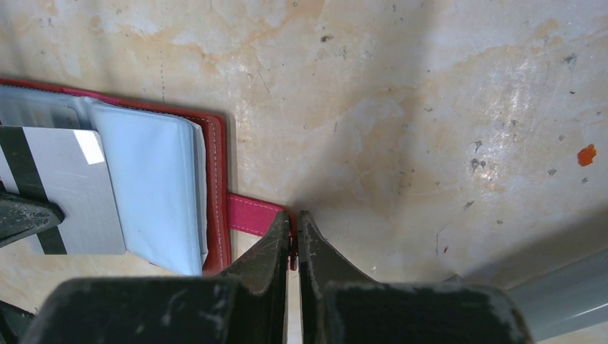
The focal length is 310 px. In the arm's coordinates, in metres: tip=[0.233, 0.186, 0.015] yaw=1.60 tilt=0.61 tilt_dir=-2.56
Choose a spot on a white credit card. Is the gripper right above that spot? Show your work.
White credit card: pixel (54, 166)
Going straight down, the gripper lands at: (298, 214)
Error right in the picture ≈ -0.133 m
Error up in the picture ≈ 0.016 m
Picture right, in the arm's axes = (cos(yaw), sin(yaw)) = (cos(1.60), sin(1.60)) = (-0.029, 1.000)
Picture up, in the arm's axes = (-sin(yaw), cos(yaw)) = (-1.000, -0.029)
Move = error right * picture right + error up * picture up = -0.133 * (-0.029, 1.000) + 0.016 * (-1.000, -0.029) = (-0.012, -0.133) m
Goal = tip + move = (0.233, 0.186) + (-0.012, -0.133) = (0.221, 0.053) m
Distance to move = sqrt((-0.012)^2 + (-0.133)^2) = 0.134 m
Lined up (within 0.02 m)? 0.134 >= 0.02, so no
